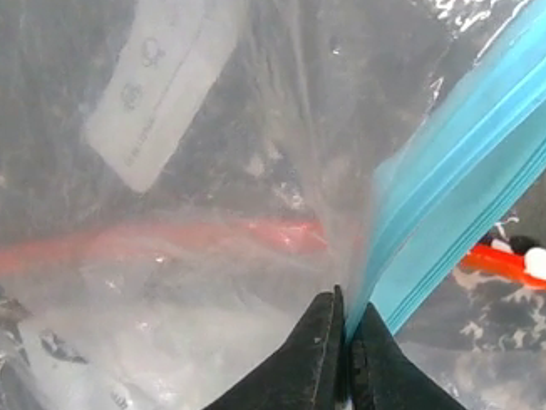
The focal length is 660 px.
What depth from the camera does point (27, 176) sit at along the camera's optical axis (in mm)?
287

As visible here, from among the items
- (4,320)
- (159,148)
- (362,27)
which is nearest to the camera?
(362,27)

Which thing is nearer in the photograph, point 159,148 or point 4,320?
point 159,148

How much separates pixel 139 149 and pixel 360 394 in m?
0.203

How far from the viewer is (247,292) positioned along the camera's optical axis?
0.282 metres

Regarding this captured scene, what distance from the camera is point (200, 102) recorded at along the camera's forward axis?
0.270 m

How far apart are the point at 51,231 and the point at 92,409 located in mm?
84

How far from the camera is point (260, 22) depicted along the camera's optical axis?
0.851ft

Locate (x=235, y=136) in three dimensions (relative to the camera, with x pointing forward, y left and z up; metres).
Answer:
(0.272, 0.015, 0.028)

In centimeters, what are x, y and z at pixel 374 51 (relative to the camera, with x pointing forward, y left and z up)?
(25.3, -3.9, 5.9)

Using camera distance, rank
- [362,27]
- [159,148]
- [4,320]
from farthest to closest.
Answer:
[4,320], [159,148], [362,27]

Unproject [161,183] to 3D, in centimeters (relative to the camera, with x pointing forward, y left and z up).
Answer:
(28.0, 4.5, 0.9)

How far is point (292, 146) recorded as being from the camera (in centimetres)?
26.9

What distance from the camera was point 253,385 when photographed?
9.3 cm

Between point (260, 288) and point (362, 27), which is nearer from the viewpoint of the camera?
point (362, 27)

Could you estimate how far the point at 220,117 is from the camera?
271 mm

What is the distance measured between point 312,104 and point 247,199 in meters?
0.048

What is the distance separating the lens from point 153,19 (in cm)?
26.3

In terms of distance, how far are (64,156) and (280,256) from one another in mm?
98

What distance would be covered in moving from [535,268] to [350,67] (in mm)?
118

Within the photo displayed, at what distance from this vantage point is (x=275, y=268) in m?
0.275

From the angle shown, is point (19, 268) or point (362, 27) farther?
point (19, 268)

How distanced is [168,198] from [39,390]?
0.361 feet
